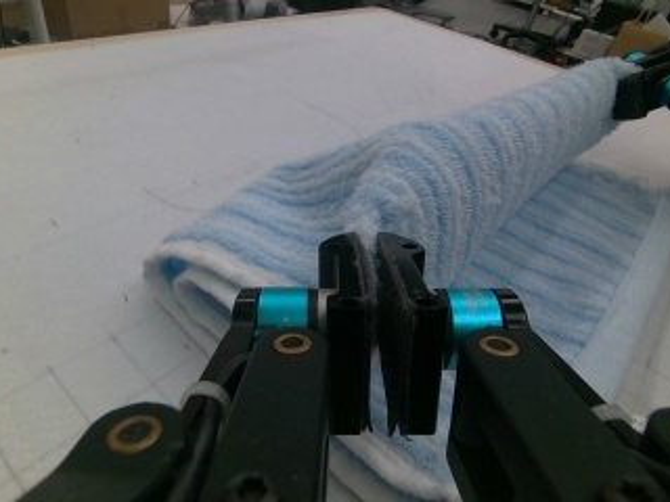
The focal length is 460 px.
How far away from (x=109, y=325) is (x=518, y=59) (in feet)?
1.725

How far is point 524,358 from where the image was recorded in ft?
0.223

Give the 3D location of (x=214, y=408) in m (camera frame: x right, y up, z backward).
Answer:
(-0.017, -0.022, -0.063)

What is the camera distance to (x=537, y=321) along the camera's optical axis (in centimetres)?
18.8

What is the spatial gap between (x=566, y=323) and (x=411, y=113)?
0.672 ft

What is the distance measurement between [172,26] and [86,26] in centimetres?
50.9

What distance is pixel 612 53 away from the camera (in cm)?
273.3

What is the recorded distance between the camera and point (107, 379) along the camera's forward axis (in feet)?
0.448

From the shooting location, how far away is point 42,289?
0.520ft

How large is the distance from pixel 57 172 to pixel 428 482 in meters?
0.210

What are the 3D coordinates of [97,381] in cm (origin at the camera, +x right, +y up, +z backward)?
(-7.2, -4.0, -13.6)

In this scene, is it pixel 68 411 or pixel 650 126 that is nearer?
pixel 68 411

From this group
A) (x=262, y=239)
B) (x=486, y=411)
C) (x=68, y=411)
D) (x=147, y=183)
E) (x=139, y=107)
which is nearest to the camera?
(x=486, y=411)

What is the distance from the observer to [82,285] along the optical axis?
16.3 centimetres

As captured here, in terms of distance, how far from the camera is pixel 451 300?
8.2 cm

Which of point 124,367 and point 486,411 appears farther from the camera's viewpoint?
point 124,367

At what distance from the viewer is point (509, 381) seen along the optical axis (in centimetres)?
6.3
